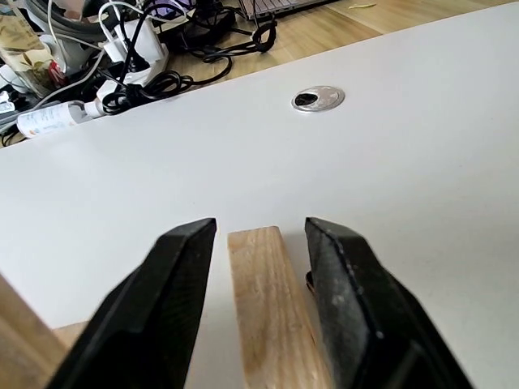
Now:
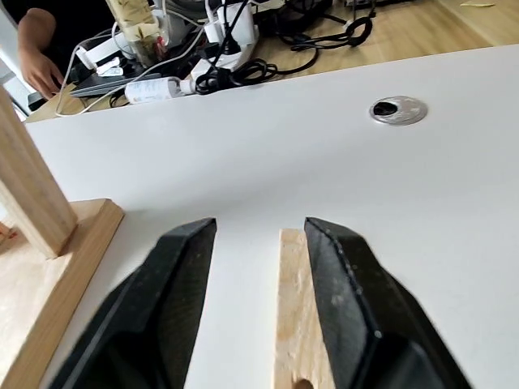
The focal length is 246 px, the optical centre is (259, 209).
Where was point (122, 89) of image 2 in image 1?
[15, 124]
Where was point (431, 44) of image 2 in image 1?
[331, 41]
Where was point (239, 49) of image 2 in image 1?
[148, 65]
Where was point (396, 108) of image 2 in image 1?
[315, 97]
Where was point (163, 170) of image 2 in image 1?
[72, 203]
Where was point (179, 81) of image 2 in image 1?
[83, 104]
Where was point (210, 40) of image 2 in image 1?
[113, 60]
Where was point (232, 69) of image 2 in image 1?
[142, 84]
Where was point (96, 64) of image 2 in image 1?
out of view
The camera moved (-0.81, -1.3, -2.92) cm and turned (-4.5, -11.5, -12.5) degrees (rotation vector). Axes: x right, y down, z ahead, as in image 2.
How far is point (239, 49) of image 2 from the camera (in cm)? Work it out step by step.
Match in image 1: (148, 65)
Lens distortion: small
Corrected for the turn = (148, 65) rotated by (4.5, 11.5, 12.5) degrees = (233, 31)
Shift in y = 31 - 49 = -18 px
Pixels from centre = 31 - 209 = -178 px
Depth = (focal length * move down - pixels from centre * move ahead) / shift = (246 * (-1.3) - (-178) * (-2.92)) / (-18) = (-319.8 - 519.76) / (-18) = -839.56 / (-18) = 46.6 cm
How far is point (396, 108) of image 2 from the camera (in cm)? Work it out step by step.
Match in image 1: (315, 97)
Lens distortion: small
Corrected for the turn = (315, 97) rotated by (4.5, 11.5, 12.5) degrees = (402, 85)
Shift in y = 85 - 108 = -23 px
Pixels from centre = 85 - 209 = -124 px
Depth = (focal length * move down - pixels from centre * move ahead) / shift = (246 * (-1.3) - (-124) * (-2.92)) / (-23) = (-319.8 - 362.08) / (-23) = -681.88 / (-23) = 29.6 cm
